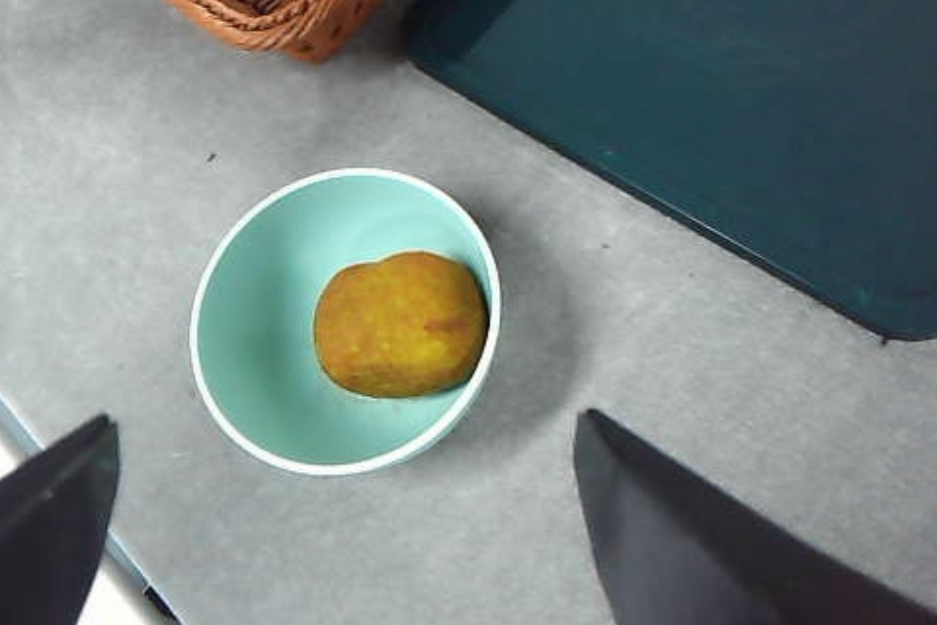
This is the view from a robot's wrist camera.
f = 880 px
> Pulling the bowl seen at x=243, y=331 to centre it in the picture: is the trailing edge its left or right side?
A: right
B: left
B
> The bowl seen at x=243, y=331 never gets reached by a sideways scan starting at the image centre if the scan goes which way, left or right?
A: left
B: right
B
